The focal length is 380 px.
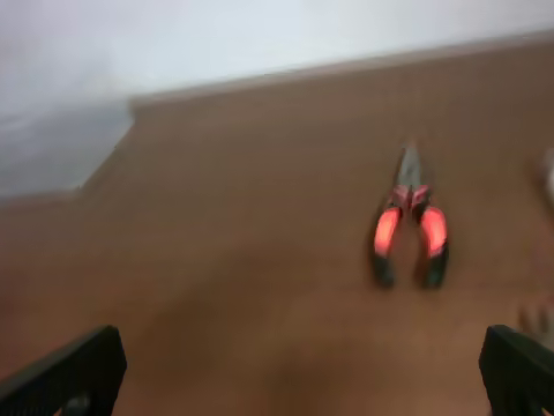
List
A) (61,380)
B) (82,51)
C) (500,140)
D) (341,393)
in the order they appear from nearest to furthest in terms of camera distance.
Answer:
(61,380) → (341,393) → (500,140) → (82,51)

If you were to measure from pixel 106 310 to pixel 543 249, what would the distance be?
336 millimetres

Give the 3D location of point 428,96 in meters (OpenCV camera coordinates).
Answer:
(0.180, -0.132, 0.433)

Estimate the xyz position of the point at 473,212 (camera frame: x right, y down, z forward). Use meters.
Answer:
(0.157, 0.003, 0.289)

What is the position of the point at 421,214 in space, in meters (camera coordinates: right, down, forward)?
(0.113, 0.005, 0.286)

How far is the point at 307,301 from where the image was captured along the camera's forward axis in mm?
269

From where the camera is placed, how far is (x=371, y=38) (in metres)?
0.54

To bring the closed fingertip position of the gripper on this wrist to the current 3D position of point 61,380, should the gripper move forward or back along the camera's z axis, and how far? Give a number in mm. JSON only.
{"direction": "back", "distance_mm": 20}

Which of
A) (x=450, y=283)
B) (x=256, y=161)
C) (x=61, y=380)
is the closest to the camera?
(x=61, y=380)

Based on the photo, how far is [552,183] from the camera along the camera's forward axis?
0.27 metres

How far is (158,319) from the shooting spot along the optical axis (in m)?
0.29

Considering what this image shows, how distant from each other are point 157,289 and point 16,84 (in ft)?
1.98

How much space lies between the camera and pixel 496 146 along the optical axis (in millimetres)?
339

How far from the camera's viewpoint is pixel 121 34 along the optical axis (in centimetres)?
59.8

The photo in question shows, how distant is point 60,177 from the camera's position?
51.3 centimetres

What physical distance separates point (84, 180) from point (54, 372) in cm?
46.6

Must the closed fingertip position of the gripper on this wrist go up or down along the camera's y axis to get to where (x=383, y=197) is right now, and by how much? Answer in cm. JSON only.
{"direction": "up", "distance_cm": 4.4}

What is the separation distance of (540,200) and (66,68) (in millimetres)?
719

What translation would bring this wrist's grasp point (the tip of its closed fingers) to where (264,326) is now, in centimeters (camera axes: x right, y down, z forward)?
(-1.3, 4.8, 16.9)

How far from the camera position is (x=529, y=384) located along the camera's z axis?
0.07 metres

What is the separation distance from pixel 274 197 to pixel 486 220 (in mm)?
187

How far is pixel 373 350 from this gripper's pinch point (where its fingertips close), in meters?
0.16

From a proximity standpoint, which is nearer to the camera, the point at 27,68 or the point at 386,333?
the point at 386,333

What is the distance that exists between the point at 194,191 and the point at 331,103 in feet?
0.69

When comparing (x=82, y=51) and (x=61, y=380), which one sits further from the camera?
(x=82, y=51)

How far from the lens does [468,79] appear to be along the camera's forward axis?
0.44 metres

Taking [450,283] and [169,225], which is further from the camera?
[169,225]
